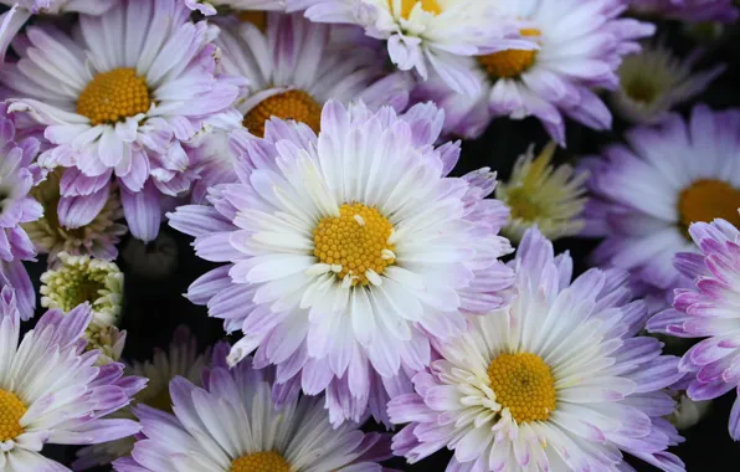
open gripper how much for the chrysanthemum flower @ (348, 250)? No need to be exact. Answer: 5 cm
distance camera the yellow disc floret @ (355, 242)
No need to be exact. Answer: 26 cm
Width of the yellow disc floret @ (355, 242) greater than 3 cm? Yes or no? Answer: no
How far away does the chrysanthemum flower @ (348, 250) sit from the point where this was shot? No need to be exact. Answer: 26 cm
